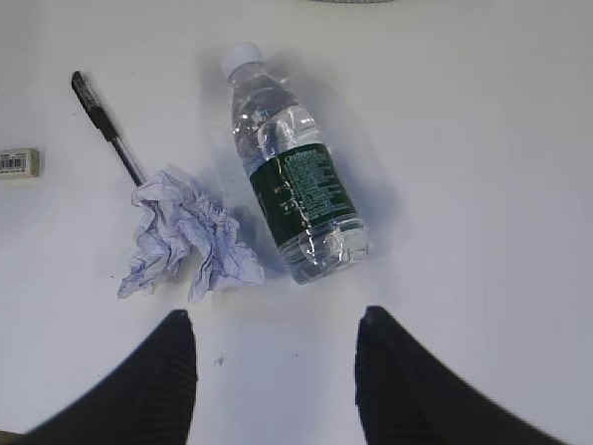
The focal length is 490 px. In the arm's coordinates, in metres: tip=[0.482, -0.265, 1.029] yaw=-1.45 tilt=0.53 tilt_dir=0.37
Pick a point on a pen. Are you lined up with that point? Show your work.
Pen: at (88, 99)
Going straight down, the gripper lands at: (311, 283)
Gap right in the picture ≈ -0.182 m
Gap up in the picture ≈ 0.149 m
Picture right, in the arm's axes = (cos(yaw), sin(yaw)) = (cos(-1.45), sin(-1.45)) = (0.121, -0.993)
Picture up, in the arm's axes = (-sin(yaw), cos(yaw)) = (0.993, 0.121)
Move = gap right × picture right + gap up × picture up = -0.182 × (0.121, -0.993) + 0.149 × (0.993, 0.121) = (0.126, 0.199) m
Target = tip + move = (0.482, -0.265) + (0.126, 0.199) = (0.608, -0.066) m
Distance to move = √(0.126² + 0.199²) = 0.236 m
Lined up (within 0.02 m)? 0.236 ≥ 0.02, so no
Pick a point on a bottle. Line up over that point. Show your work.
Bottle: at (317, 229)
Going straight down, the gripper lands at: (311, 283)
Gap right in the picture ≈ 0.006 m
Gap up in the picture ≈ 0.035 m
Picture right, in the arm's axes = (cos(yaw), sin(yaw)) = (cos(-1.45), sin(-1.45)) = (0.121, -0.993)
Picture up, in the arm's axes = (-sin(yaw), cos(yaw)) = (0.993, 0.121)
Move = gap right × picture right + gap up × picture up = 0.006 × (0.121, -0.993) + 0.035 × (0.993, 0.121) = (0.035, -0.002) m
Target = tip + move = (0.482, -0.265) + (0.035, -0.002) = (0.517, -0.267) m
Distance to move = √(0.035² + (-0.002)²) = 0.035 m
Already lined up (within 0.02 m)? 0.035 ≥ 0.02, so no
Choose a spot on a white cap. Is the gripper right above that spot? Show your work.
White cap: at (242, 54)
Going straight down, the gripper lands at: (311, 283)
Gap right in the picture ≈ -0.047 m
Gap up in the picture ≈ 0.165 m
Picture right, in the arm's axes = (cos(yaw), sin(yaw)) = (cos(-1.45), sin(-1.45)) = (0.121, -0.993)
Picture up, in the arm's axes = (-sin(yaw), cos(yaw)) = (0.993, 0.121)
Move = gap right × picture right + gap up × picture up = -0.047 × (0.121, -0.993) + 0.165 × (0.993, 0.121) = (0.158, 0.067) m
Target = tip + move = (0.482, -0.265) + (0.158, 0.067) = (0.640, -0.198) m
Distance to move = √(0.158² + 0.067²) = 0.172 m
Lined up (within 0.02 m)? 0.172 ≥ 0.02, so no
